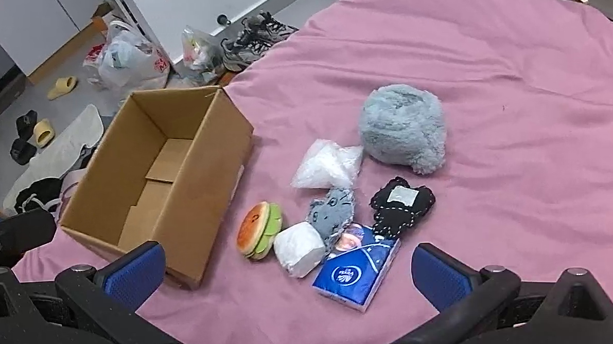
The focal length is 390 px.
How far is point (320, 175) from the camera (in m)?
0.37
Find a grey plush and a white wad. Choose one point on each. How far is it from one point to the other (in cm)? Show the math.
Grey plush: at (332, 210), depth ~ 34.7 cm
White wad: at (300, 249), depth ~ 32.7 cm
Offset across the image ~ 4.4 cm
Depth offset = 34.7 - 32.7 = 2.0 cm
Straight-line distance = sqrt(offset across the image**2 + depth offset**2) = sqrt(4.4**2 + 2.0**2) = 4.8 cm
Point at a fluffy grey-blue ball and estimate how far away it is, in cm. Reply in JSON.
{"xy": [404, 129], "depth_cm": 33.2}
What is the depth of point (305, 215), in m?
0.38
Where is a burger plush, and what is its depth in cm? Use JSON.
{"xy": [260, 230], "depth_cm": 35.2}
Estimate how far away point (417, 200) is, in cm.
32.1
